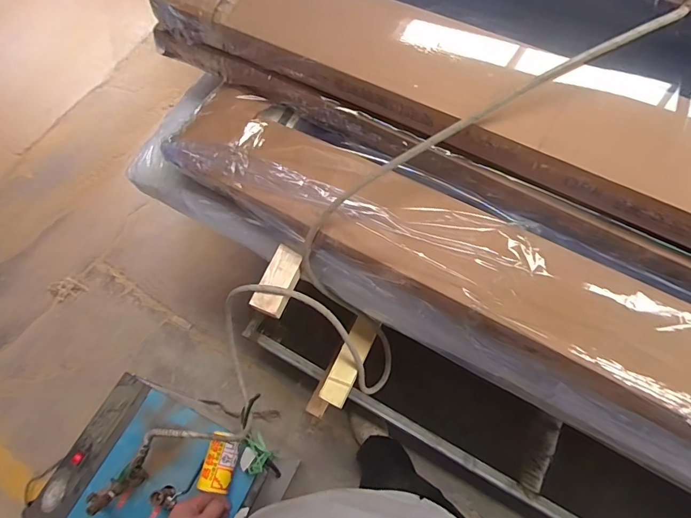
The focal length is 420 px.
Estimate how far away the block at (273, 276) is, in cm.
82.5
